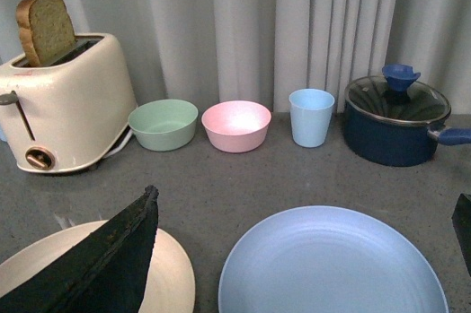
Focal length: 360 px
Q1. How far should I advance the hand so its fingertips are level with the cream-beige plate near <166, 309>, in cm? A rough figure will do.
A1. 13 centimeters more.

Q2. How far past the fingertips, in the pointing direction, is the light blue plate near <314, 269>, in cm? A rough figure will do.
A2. Estimated 19 centimeters.

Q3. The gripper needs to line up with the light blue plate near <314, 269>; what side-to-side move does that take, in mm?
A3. 37 millimeters right to line up with the light blue plate near <314, 269>.

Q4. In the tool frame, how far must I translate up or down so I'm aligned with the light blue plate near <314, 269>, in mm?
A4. The gripper's vertical error to the light blue plate near <314, 269>, expressed in its own frame, is 272 millimeters down.

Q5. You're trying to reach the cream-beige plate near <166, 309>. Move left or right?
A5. Pretty sure it's left.

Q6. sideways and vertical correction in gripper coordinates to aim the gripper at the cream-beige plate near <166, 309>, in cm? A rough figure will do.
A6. The sideways and vertical offset from the gripper's axis to the cream-beige plate near <166, 309> is 11 centimeters left and 26 centimeters down.

